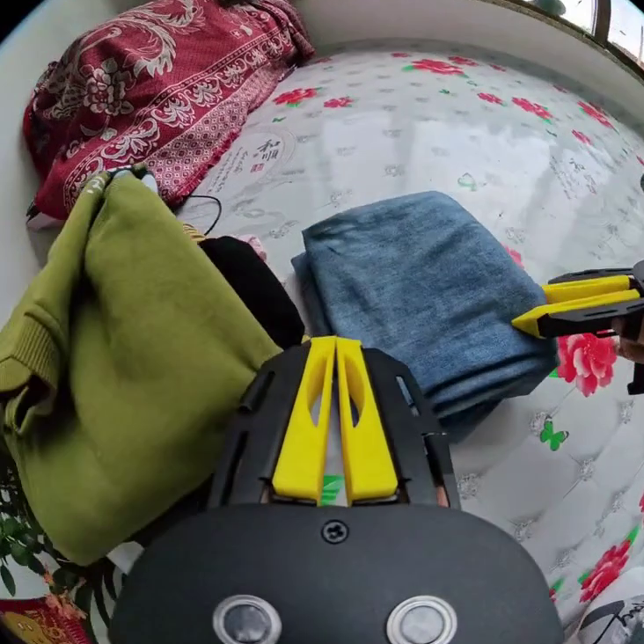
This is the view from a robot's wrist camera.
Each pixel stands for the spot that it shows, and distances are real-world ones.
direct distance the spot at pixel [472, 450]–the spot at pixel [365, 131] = 0.62 m
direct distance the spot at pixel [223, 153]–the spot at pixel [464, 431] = 0.78 m
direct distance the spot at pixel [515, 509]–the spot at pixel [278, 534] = 0.34 m
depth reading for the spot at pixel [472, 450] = 0.23 m
